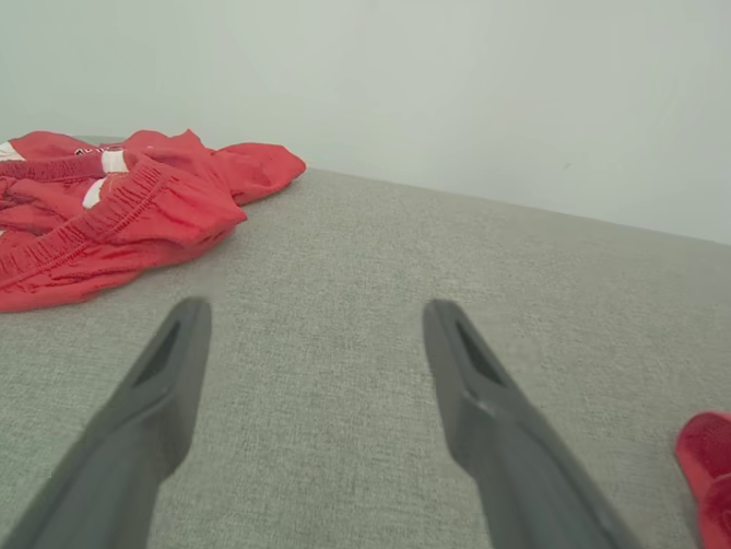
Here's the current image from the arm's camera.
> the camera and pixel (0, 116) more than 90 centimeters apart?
No.
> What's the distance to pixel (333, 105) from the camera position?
64.4 centimeters.
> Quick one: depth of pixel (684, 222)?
71.3 centimeters.
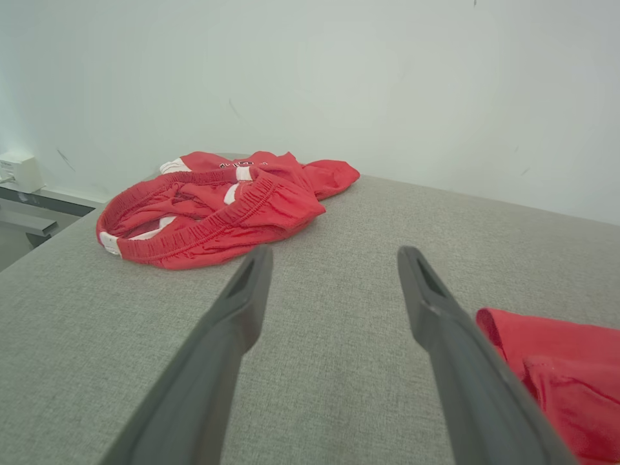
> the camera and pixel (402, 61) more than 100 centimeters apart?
No.
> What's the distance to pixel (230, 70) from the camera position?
61.5 centimeters.
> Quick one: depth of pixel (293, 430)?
16.6 centimeters.
